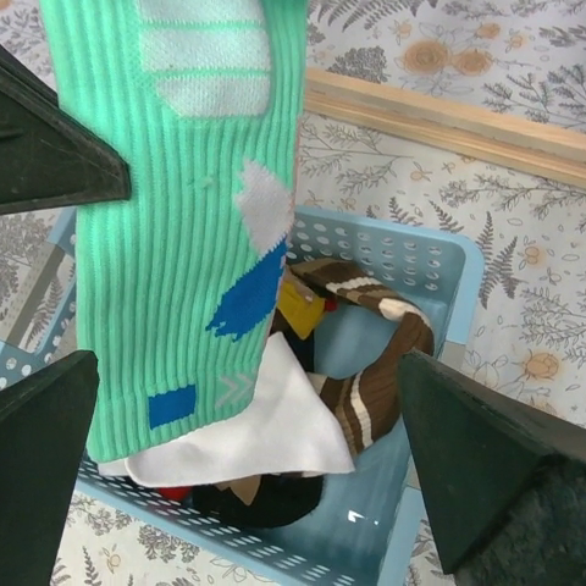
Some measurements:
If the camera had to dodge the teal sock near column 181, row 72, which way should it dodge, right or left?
right
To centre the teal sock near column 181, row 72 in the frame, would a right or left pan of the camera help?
left
